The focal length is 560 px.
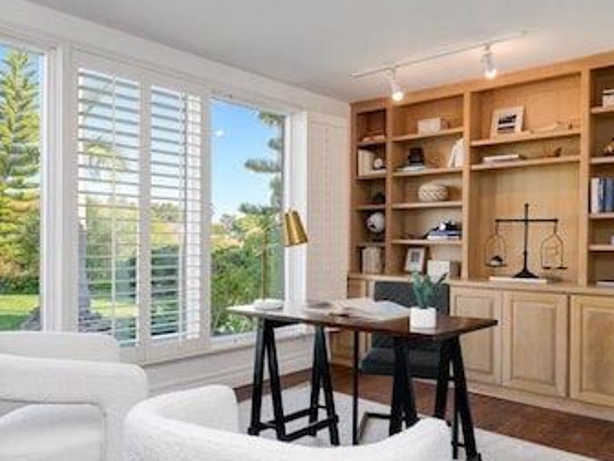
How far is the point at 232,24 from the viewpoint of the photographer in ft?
11.4

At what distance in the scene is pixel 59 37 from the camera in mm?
3245

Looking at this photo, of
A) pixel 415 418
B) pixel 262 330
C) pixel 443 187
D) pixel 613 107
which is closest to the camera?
pixel 415 418

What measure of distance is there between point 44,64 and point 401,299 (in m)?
2.57

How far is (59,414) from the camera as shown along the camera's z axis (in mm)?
2136

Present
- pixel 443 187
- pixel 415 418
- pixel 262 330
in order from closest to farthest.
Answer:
pixel 415 418 → pixel 262 330 → pixel 443 187

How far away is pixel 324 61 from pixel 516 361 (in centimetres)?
258

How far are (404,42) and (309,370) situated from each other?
271 cm

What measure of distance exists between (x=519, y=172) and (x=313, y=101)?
1.84m

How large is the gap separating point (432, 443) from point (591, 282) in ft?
11.4

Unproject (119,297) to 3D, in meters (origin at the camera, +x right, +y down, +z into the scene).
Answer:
(-1.19, 0.43, 3.46)

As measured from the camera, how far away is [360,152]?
533cm

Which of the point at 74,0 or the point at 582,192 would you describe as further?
the point at 582,192

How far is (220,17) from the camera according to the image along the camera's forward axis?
3356 mm

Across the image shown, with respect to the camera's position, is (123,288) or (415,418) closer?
(415,418)

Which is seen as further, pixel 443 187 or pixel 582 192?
pixel 443 187

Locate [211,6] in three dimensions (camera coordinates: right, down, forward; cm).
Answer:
(-55, -125, 320)

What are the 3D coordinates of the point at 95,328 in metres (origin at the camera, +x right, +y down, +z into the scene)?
(-1.30, 0.60, 3.33)

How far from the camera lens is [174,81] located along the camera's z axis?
3852 mm

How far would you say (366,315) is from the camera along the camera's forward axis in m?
2.70

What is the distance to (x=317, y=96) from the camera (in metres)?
5.03

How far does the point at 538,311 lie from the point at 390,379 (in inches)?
49.4

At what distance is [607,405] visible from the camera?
11.8 ft
